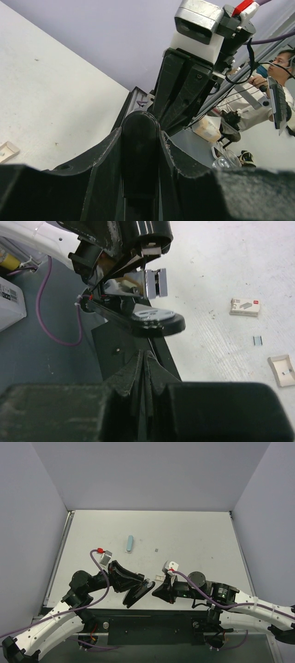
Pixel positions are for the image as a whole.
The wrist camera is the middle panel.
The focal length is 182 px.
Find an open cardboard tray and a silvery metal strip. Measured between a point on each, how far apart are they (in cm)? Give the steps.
Open cardboard tray: at (283, 371), depth ≈ 31.8 cm
Silvery metal strip: at (258, 340), depth ≈ 34.9 cm
Offset across the image ≈ 5.8 cm
Depth offset = 34.9 − 31.8 = 3.1 cm
Total distance = √(offset across the image² + depth offset²) = √(5.8² + 3.1²) = 6.6 cm
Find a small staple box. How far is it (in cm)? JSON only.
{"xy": [245, 307], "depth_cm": 36.1}
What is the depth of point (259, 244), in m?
0.420
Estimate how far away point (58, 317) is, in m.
0.534
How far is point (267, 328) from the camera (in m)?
0.352
